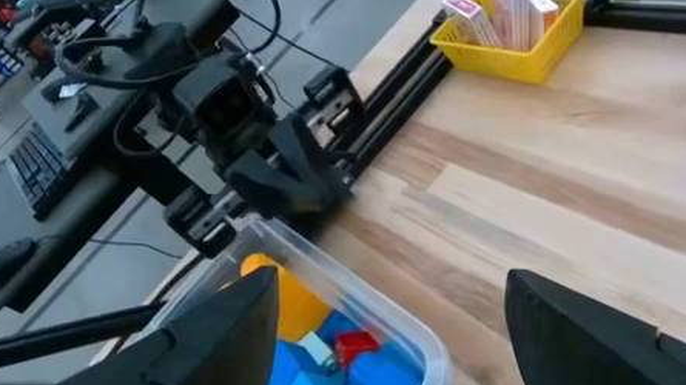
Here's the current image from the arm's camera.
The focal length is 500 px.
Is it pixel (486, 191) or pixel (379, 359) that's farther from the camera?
Pixel (486, 191) is deeper.
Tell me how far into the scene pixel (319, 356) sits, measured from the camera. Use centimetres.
It's about 44.2 centimeters away.
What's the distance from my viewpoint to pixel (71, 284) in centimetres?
270.9 centimeters from the camera.
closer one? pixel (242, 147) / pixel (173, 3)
pixel (242, 147)
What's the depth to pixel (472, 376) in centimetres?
Somewhere near 41.0 centimeters.
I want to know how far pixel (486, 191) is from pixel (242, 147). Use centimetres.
Somewhere around 26.3 centimeters.
